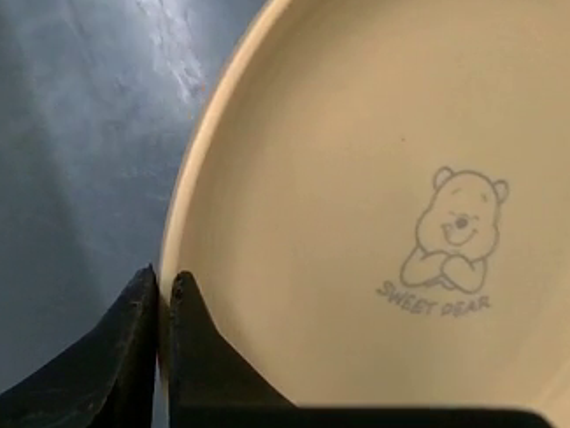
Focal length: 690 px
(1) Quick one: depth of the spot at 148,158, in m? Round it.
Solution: 0.24 meters
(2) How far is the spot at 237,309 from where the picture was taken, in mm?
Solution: 165 millimeters
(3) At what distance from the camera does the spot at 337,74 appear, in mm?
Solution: 169 millimeters
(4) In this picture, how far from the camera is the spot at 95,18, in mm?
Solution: 236 millimeters
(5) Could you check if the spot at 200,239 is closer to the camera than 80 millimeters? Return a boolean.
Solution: False
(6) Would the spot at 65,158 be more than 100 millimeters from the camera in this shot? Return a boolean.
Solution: True
